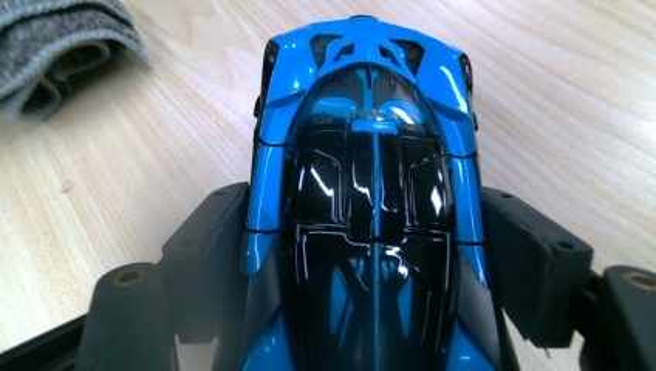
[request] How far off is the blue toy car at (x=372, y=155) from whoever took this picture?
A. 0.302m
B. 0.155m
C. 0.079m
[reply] C
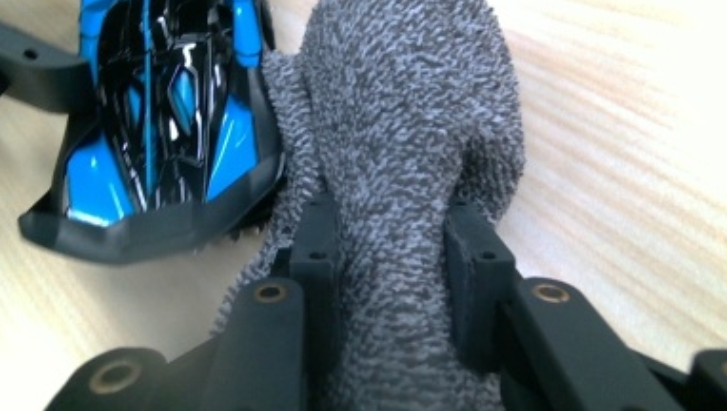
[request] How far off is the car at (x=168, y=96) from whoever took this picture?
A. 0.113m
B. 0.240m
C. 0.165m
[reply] A
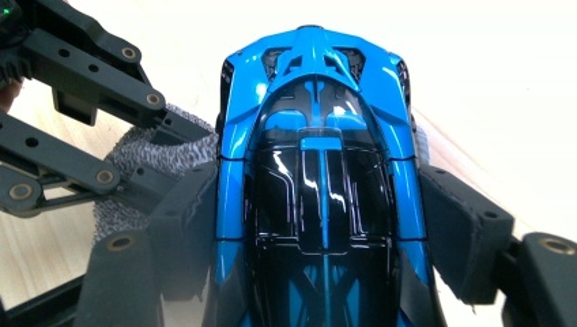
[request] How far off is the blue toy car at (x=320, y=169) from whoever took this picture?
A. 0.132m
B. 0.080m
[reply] B
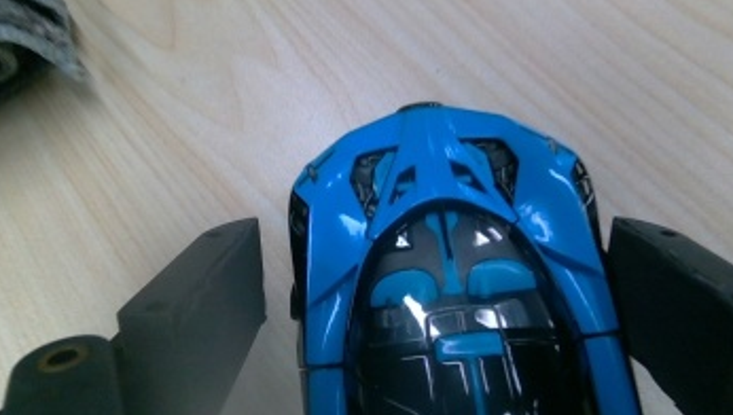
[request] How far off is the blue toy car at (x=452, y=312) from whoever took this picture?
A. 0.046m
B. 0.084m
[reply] B
